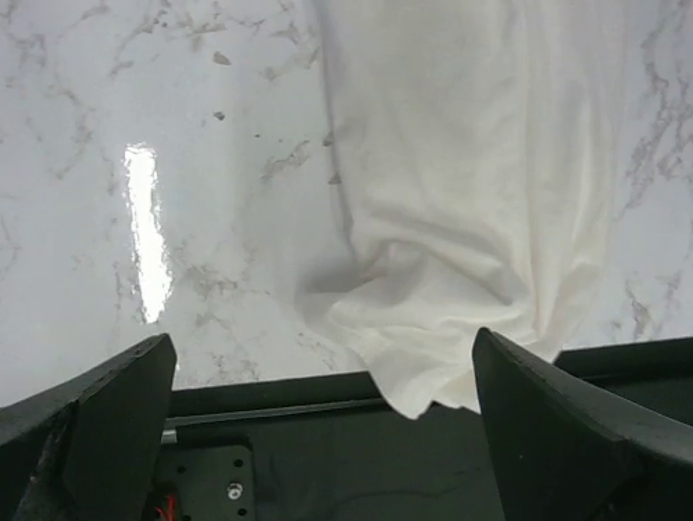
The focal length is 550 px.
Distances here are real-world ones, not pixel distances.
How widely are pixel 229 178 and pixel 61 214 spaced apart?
10.8cm

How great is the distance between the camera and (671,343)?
1.461ft

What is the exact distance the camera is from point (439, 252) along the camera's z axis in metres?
0.36

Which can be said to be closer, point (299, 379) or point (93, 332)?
point (93, 332)

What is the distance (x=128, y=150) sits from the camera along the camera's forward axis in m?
0.34

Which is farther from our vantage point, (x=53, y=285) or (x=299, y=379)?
(x=299, y=379)

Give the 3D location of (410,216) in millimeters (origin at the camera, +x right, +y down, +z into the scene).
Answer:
(44, -31, 381)

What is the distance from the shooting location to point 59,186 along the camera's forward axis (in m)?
0.33

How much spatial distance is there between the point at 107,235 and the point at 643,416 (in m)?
0.33

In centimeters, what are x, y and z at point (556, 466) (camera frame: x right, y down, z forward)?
(3.8, 3.7, 9.7)

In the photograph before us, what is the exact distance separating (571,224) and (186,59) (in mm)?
288

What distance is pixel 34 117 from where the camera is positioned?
0.32m

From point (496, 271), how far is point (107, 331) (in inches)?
10.42

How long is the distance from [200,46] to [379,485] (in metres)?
0.33

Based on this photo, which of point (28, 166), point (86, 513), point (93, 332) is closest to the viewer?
point (86, 513)

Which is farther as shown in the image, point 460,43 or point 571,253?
point 571,253

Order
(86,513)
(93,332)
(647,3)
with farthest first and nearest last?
(647,3)
(93,332)
(86,513)

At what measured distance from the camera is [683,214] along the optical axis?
42.3 cm

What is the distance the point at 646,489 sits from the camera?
2.74 inches

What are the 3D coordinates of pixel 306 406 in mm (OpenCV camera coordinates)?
(-30, 107, 394)

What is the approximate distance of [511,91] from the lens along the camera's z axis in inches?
14.89

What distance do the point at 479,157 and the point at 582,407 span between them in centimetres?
31.0

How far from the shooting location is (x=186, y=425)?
37.9 cm
